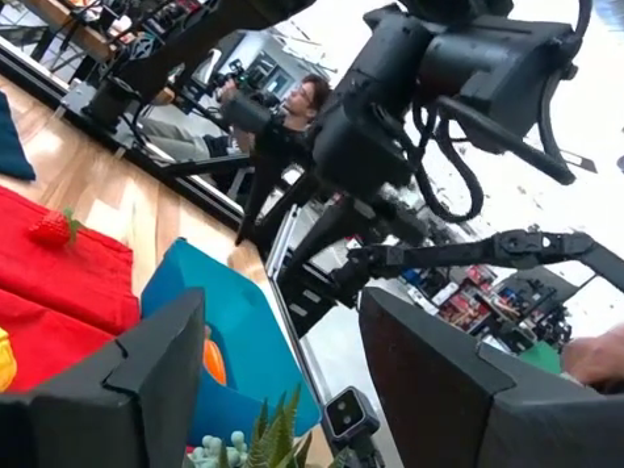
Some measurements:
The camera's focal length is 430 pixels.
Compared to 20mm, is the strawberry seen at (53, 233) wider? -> yes
